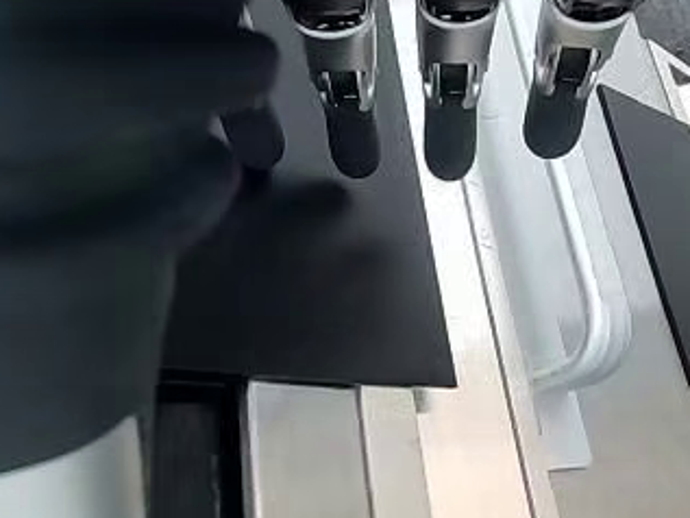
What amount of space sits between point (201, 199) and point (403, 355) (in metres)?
0.103

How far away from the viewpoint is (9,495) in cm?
6.4

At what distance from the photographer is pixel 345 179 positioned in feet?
0.553

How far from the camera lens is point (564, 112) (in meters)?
0.147

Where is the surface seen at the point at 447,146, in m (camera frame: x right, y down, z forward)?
(0.024, -0.026, 0.158)

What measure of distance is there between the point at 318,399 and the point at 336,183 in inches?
2.07

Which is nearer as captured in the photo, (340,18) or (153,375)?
(153,375)

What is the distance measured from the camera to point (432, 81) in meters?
0.145

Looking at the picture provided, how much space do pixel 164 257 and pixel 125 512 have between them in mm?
30

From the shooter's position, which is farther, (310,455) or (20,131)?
(310,455)

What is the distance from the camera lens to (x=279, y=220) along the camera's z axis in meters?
0.151

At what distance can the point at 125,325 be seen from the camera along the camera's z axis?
0.206 ft

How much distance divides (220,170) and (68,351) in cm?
2.1

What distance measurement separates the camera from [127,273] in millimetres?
60

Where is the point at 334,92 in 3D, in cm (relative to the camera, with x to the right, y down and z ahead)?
(-0.2, -3.5, 14.5)

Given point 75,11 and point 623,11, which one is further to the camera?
point 623,11

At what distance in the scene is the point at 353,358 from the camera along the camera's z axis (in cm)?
15.0
